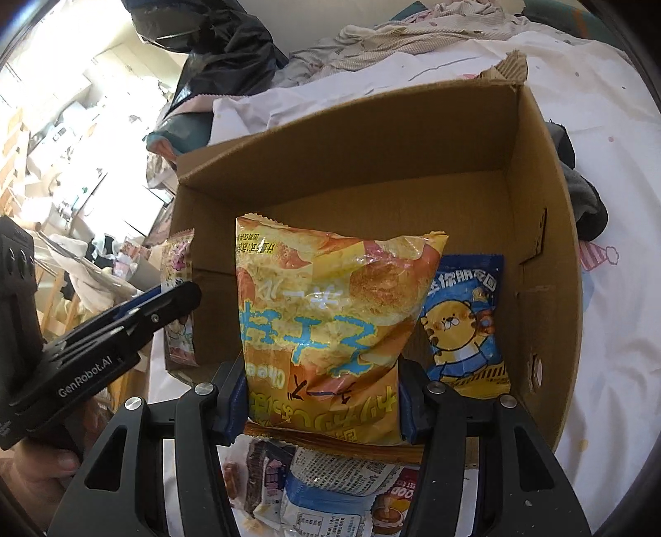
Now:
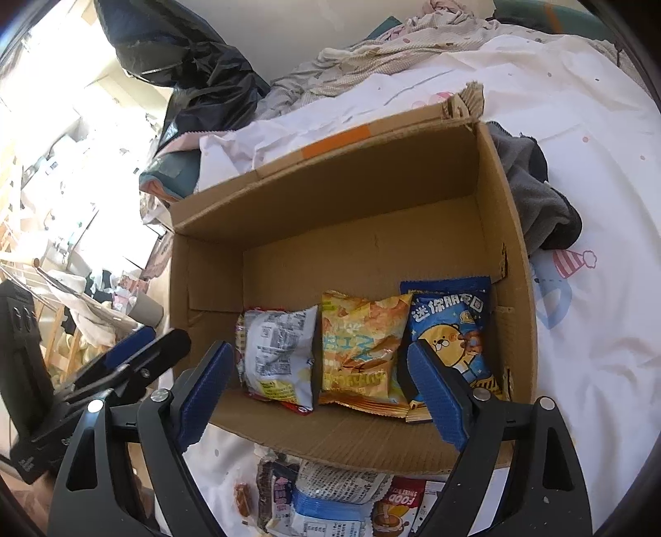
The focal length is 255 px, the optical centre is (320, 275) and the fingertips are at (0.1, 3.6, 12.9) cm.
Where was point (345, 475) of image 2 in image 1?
[349, 464]
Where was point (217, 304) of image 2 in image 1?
[220, 265]
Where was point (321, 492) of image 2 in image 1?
[320, 481]
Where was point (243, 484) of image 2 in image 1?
[231, 463]
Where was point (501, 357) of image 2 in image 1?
[525, 342]
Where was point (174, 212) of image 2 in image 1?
[181, 164]
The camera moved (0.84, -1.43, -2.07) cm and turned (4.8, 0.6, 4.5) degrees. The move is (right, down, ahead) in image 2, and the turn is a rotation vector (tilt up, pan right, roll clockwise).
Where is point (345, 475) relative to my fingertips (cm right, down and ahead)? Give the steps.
In image 1: (349, 464)
Lens distortion: too large to triangulate
Depth ~ 13.6 cm
Right of the camera ~ 1.7 cm
Down from the camera ~ 14.0 cm
Offset = (right, down, depth) - fingertips = (1.7, 14.0, 13.6) - (0.1, 3.6, 12.9) = (1.6, 10.4, 0.7) cm
Would the fingertips close on that exact spot? no
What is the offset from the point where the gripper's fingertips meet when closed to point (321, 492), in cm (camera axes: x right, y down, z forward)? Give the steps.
In image 1: (320, 481)
Lens distortion: too large to triangulate
Depth ~ 13.1 cm
Right of the camera ~ 0.1 cm
Down from the camera ~ 15.3 cm
Offset = (right, down, depth) - fingertips = (0.1, 15.3, 13.1) - (0.1, 3.6, 12.9) = (0.0, 11.7, 0.2) cm
Would the fingertips close on that exact spot? no
